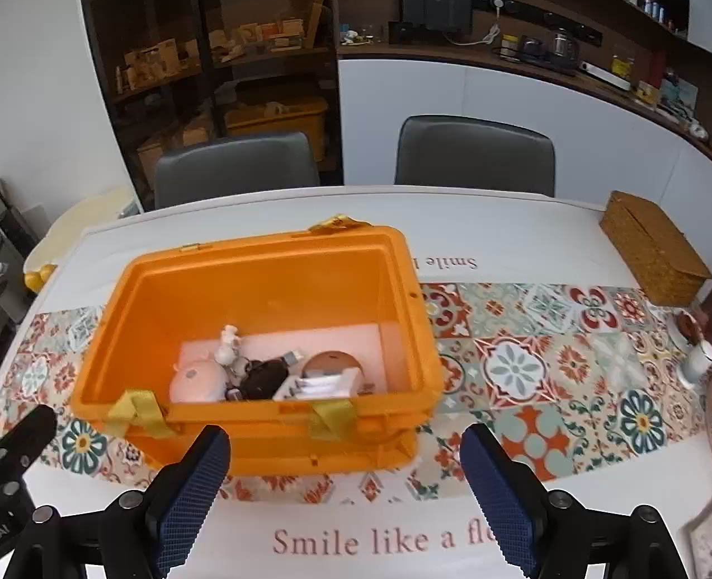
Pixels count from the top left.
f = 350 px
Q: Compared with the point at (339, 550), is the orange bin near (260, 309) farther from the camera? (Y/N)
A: Y
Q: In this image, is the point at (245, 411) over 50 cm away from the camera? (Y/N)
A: N
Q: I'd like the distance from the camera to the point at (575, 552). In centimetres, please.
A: That's 5.0 cm.
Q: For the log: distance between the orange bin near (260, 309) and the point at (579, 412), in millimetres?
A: That's roughly 401 mm.
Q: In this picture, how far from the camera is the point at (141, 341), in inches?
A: About 12.1 in.
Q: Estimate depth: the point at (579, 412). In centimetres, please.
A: Estimated at 33.5 cm.
